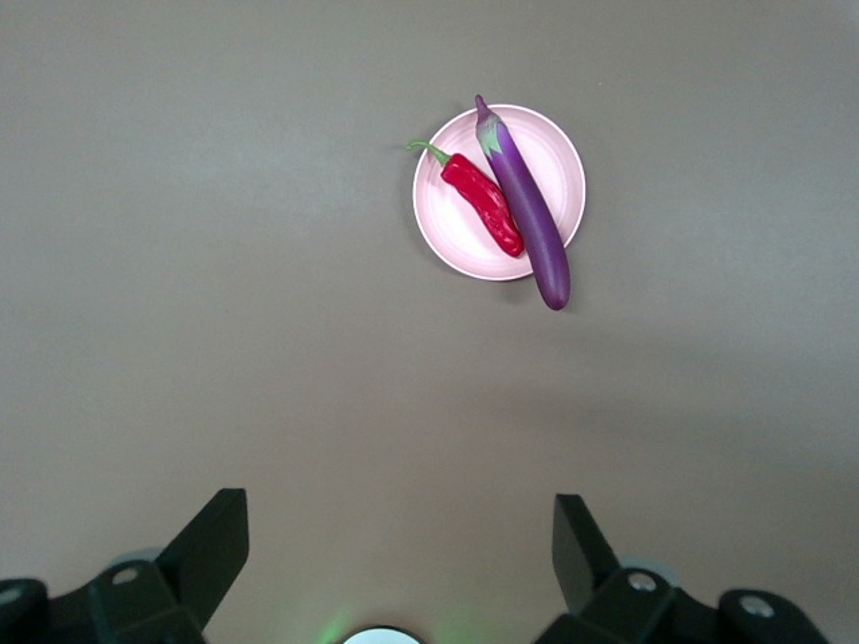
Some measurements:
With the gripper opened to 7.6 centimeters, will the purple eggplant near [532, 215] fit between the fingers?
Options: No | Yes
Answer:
Yes
